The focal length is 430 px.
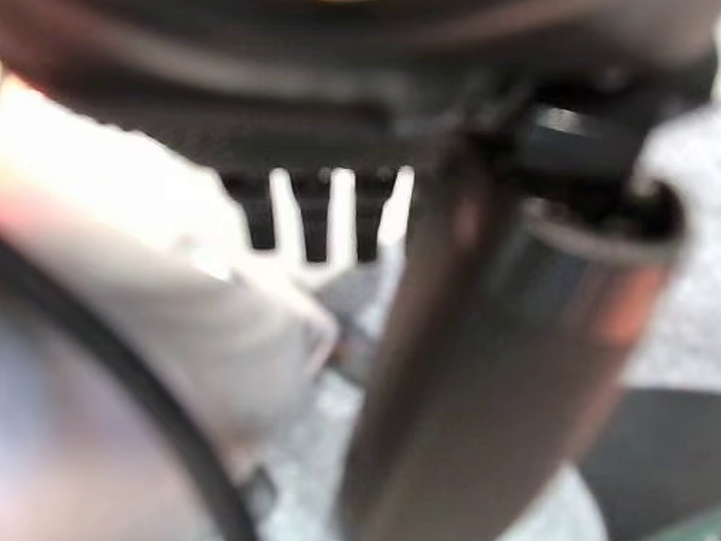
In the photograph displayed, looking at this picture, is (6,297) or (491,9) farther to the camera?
(6,297)

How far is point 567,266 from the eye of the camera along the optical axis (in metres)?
0.050

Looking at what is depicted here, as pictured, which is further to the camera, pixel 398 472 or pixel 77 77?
pixel 398 472

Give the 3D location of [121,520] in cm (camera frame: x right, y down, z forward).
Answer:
(-5.3, 5.6, 9.0)

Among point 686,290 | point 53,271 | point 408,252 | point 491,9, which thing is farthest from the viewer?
point 686,290

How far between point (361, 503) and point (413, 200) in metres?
0.064

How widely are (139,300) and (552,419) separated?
4.96 inches

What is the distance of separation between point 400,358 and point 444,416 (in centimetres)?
1.1

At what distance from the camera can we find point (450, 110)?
5.0 centimetres

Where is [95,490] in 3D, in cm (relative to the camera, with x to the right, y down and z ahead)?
(-5.4, 4.5, 8.3)

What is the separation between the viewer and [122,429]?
90 millimetres

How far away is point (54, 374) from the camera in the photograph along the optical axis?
0.079m

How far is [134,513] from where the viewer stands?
9.3 cm

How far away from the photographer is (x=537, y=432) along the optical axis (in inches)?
2.50

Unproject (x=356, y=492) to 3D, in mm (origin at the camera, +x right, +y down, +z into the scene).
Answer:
(-1, 47, 88)

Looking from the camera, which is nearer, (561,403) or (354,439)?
(561,403)

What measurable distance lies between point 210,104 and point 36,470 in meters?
0.070

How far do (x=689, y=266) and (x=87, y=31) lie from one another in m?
0.598

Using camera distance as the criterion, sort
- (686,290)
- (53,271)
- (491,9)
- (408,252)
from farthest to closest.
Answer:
(686,290)
(53,271)
(408,252)
(491,9)

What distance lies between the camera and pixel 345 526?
0.323ft

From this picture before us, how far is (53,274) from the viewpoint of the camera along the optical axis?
9.5 centimetres

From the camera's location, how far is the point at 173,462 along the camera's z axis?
98 mm

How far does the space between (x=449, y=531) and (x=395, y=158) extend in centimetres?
7.2
